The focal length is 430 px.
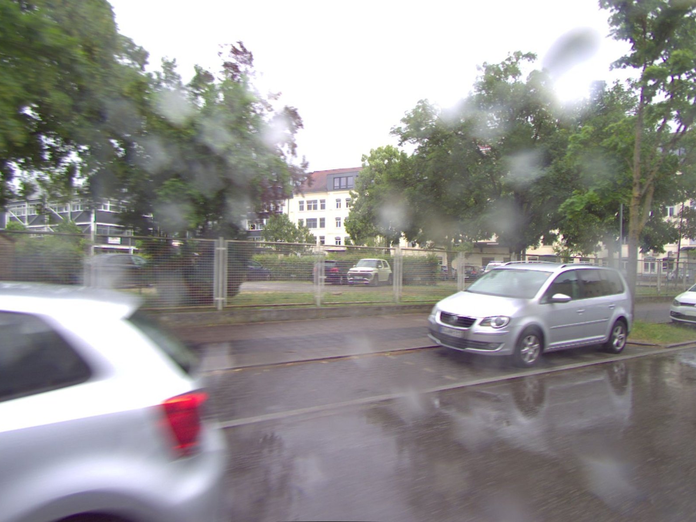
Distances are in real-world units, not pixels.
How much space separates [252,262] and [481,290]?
5.36 metres

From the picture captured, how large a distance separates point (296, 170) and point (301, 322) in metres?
4.17

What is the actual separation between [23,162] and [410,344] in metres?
12.8

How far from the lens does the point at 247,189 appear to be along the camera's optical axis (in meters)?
10.3

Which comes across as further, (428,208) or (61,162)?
(428,208)

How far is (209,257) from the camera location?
11145mm

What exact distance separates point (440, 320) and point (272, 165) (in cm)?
529

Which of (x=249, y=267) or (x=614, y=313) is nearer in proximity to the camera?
(x=614, y=313)

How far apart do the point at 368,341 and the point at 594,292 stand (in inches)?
168

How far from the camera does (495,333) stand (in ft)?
21.9

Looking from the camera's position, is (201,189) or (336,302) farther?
(336,302)

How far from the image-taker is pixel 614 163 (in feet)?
44.9

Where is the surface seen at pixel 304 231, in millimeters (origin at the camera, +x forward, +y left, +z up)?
(71881, 7432, 4722)

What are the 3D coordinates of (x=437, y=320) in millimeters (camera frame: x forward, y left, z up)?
(7337, -1516, -977)

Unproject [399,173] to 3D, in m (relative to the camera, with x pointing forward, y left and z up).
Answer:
(20.64, -2.42, 4.02)

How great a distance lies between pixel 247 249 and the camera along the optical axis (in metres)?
12.0

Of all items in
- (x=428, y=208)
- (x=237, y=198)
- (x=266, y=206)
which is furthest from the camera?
(x=428, y=208)

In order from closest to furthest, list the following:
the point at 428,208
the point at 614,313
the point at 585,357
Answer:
the point at 585,357 < the point at 614,313 < the point at 428,208

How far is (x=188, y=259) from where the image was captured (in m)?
11.0

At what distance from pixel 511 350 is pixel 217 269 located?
24.3 ft

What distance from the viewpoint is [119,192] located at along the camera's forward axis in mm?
10446

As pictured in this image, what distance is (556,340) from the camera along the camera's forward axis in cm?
736

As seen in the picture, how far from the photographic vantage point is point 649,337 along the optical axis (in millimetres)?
9386
